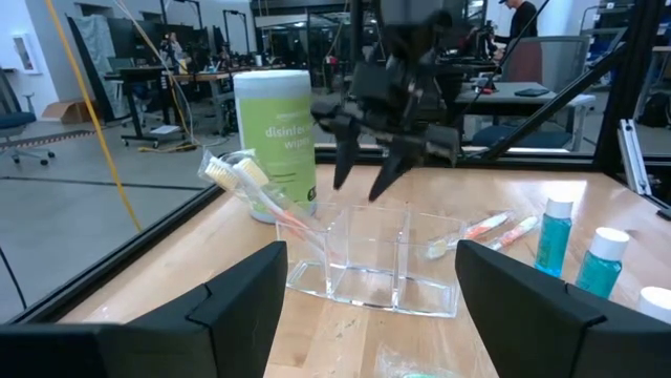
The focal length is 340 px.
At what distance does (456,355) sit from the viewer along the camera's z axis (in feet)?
0.95

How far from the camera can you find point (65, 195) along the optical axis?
105.09 inches

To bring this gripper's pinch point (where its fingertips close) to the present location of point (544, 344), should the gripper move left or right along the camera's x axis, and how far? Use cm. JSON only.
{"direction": "right", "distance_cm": 3.1}

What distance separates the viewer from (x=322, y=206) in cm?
56.6

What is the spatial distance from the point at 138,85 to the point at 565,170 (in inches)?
172.89

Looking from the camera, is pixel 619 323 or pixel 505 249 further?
pixel 505 249

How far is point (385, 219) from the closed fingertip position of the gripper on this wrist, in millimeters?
401

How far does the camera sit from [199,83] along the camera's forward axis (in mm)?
3937

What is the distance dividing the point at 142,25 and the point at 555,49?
12.687ft

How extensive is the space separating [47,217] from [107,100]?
7.369 ft

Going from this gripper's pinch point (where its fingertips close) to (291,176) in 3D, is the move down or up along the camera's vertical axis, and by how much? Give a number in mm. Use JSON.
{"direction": "up", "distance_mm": 42}

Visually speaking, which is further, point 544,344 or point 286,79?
point 286,79

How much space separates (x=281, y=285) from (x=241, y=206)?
20.18 inches

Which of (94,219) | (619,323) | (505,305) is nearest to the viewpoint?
(619,323)

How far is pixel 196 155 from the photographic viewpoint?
3.49m

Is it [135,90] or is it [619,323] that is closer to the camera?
[619,323]

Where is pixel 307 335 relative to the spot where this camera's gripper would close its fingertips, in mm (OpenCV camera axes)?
(-39, 115, 209)

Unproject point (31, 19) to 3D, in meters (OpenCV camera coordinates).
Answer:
(-3.468, -1.959, 3.812)

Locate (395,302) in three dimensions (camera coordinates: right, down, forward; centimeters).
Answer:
(5.9, 11.4, 35.0)

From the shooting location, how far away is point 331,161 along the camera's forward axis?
78.5 centimetres

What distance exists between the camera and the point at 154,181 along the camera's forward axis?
2857 mm

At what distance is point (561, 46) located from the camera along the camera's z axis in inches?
76.44

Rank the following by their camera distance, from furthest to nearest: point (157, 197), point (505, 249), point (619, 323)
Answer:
point (157, 197) → point (505, 249) → point (619, 323)

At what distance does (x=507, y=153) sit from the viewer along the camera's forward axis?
71.7cm

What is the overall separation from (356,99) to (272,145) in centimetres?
14.3

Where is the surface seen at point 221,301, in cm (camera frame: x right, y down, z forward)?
(-2.3, 2.1, 6.6)

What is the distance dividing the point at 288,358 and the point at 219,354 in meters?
0.26
